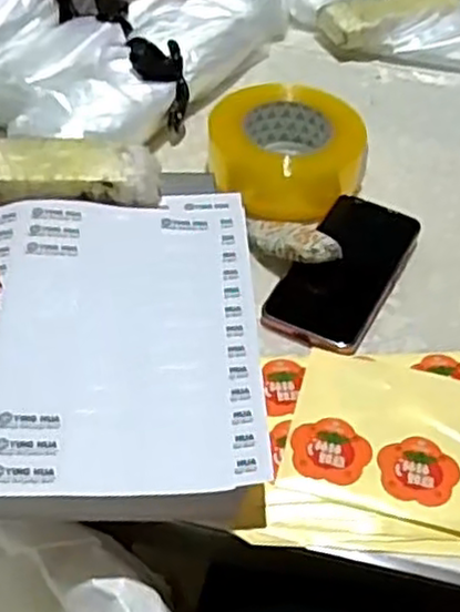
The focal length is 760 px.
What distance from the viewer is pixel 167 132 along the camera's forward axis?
738mm

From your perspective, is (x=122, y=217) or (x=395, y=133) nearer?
(x=122, y=217)

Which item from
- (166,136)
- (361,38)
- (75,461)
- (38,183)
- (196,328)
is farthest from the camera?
(361,38)

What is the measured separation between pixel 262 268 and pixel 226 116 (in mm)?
142

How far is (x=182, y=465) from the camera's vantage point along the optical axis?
459 millimetres

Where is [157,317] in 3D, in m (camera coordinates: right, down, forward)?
(-0.050, 0.009, 0.544)

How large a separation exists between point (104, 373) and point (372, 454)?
186 mm

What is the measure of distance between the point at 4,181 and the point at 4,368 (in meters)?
0.169

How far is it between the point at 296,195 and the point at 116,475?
1.071 feet

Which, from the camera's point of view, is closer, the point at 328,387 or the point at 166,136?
the point at 328,387

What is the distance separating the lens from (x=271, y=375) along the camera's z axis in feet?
1.808

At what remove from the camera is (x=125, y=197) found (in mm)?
616

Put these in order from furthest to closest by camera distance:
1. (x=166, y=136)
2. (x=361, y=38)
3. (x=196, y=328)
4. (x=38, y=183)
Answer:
(x=361, y=38) → (x=166, y=136) → (x=38, y=183) → (x=196, y=328)

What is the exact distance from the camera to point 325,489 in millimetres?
481

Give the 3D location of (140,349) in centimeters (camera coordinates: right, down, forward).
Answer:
(-6.0, 3.0, 52.3)

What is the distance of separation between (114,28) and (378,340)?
0.414 m

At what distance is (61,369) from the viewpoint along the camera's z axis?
501 millimetres

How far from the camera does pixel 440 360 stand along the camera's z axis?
22.22 inches

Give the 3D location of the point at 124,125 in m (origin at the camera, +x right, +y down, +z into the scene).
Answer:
(-0.089, -0.152, 0.692)

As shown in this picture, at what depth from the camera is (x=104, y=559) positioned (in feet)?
1.619

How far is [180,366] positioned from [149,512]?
0.339ft

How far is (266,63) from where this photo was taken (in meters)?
0.853

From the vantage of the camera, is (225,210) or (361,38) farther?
(361,38)
